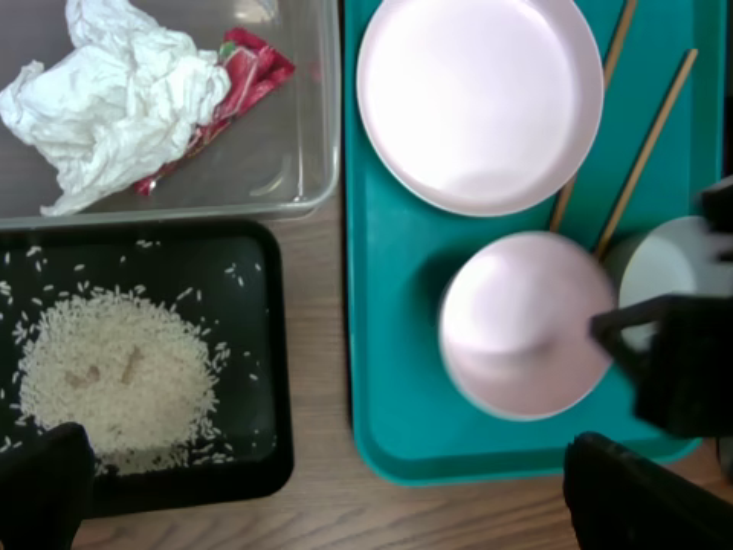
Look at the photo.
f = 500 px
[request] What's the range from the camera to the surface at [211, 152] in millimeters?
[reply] 344 millimeters
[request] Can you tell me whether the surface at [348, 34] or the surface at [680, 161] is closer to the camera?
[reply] The surface at [348, 34]
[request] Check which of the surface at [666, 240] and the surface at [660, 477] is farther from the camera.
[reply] The surface at [666, 240]
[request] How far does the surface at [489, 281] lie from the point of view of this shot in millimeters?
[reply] 372 millimeters
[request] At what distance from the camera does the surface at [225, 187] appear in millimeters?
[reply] 348 millimeters
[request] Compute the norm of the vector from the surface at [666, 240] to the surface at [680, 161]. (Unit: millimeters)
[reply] 70 millimeters
